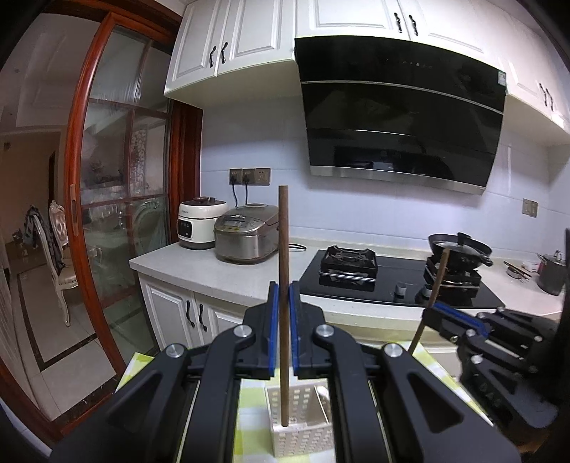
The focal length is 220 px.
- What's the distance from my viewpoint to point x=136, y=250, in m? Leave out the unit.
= 1.05
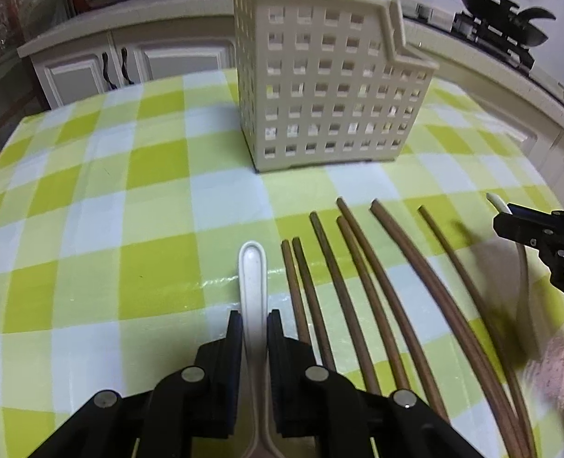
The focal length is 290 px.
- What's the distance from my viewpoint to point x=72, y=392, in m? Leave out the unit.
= 0.12
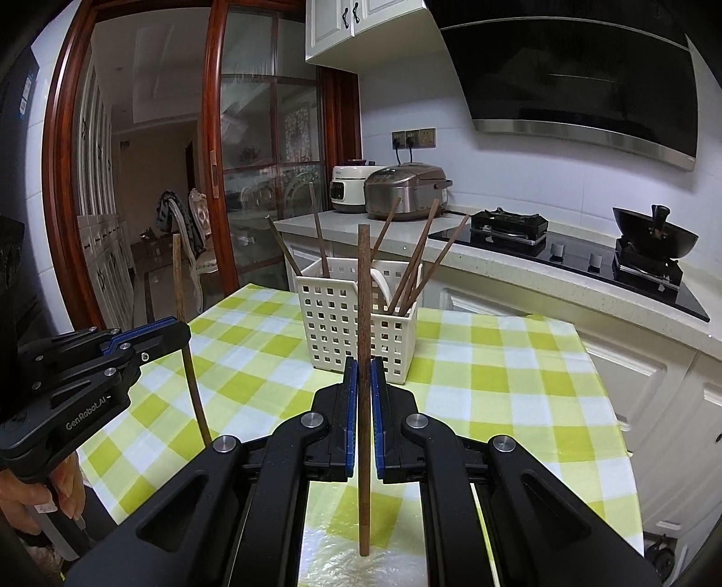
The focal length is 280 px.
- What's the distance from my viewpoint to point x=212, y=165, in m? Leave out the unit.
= 1.00
